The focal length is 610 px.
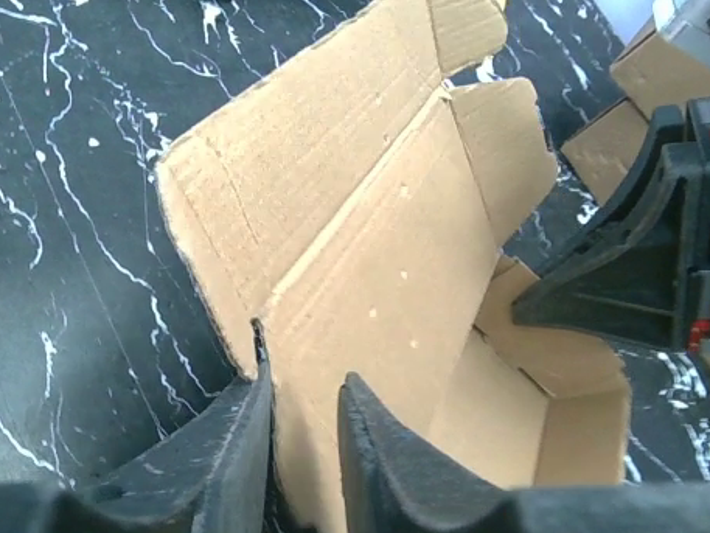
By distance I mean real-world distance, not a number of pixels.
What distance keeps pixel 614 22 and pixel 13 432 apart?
2.213 ft

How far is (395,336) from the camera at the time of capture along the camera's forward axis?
222 mm

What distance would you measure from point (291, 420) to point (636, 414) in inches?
12.73

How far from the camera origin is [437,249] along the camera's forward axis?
257mm

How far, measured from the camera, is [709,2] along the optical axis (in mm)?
223

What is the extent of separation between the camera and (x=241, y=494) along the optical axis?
0.10 m

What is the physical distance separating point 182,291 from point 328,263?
12.0 cm

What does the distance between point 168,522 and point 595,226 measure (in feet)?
0.95

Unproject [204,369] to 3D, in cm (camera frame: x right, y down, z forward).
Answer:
(-6.9, 4.7, 27.1)

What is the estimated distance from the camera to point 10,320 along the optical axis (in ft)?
0.78

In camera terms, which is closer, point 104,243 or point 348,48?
point 348,48

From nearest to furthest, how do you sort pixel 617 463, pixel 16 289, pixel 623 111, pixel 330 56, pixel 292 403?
pixel 292 403 → pixel 330 56 → pixel 16 289 → pixel 617 463 → pixel 623 111

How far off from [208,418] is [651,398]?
1.302 feet

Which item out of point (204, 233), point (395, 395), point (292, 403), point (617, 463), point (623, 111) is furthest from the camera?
point (623, 111)

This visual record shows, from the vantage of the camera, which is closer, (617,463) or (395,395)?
(395,395)

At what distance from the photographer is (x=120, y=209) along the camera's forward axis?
0.28m

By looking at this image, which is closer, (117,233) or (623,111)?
(117,233)

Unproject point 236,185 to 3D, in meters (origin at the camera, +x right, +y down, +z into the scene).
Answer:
(-0.030, -0.020, 0.155)

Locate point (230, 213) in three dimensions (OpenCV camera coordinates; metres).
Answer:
(-0.031, -0.013, 0.151)

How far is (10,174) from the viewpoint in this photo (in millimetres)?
265

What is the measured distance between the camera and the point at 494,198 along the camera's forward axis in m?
0.31

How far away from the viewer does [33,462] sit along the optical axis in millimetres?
219

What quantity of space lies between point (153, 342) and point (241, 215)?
133mm
